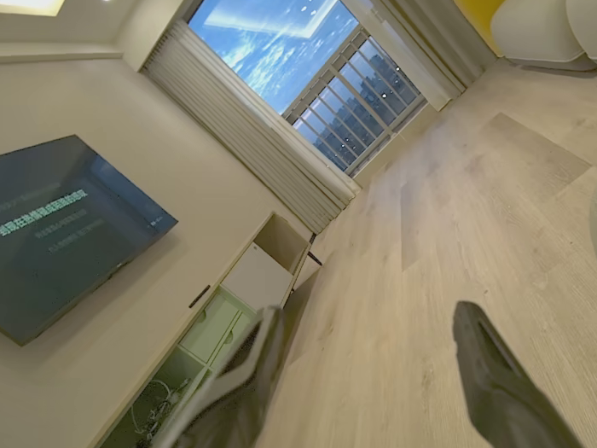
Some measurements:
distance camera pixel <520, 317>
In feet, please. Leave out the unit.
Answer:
2.9
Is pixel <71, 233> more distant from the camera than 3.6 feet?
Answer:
yes
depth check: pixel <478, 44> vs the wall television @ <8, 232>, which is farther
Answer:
pixel <478, 44>
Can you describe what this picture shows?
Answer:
It is a tilted view of a living room with a pale wood floor, a wall-mounted screen above a low cabinet, and a curtained window with a railing, with two gripper fingers in the foreground.
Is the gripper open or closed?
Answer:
The gripper is open.
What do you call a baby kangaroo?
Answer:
A joey
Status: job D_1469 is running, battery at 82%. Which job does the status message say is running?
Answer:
D_1469
